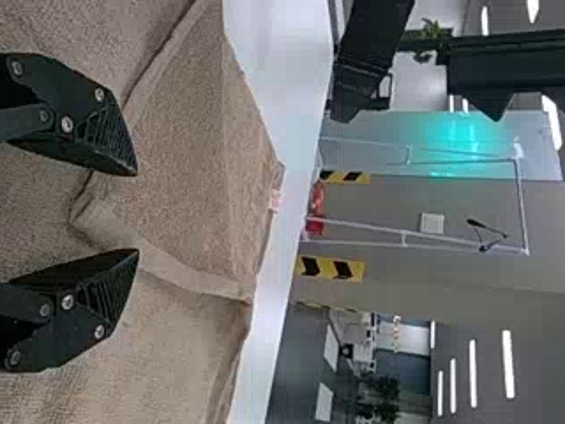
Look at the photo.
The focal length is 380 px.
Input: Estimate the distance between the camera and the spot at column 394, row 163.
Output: 2.45 meters
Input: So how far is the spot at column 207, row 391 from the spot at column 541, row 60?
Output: 2.11 meters
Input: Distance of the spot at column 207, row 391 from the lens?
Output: 0.32 meters
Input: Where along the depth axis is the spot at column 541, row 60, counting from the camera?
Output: 1.79 meters
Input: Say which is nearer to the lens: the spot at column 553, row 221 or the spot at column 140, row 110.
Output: the spot at column 140, row 110
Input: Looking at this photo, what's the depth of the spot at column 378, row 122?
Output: 2.73 meters
